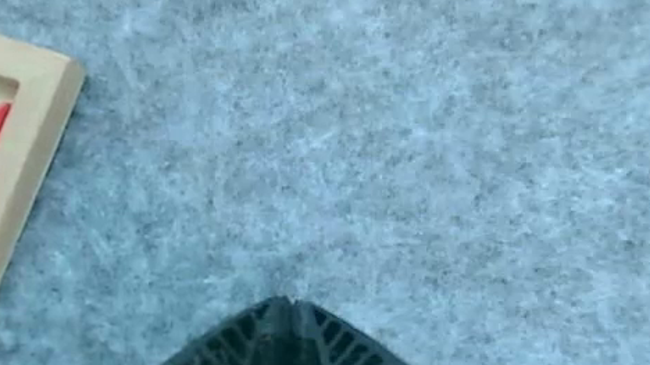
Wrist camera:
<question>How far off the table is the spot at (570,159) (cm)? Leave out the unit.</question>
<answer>0.0</answer>
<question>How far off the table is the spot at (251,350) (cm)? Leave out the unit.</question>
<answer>3.1</answer>
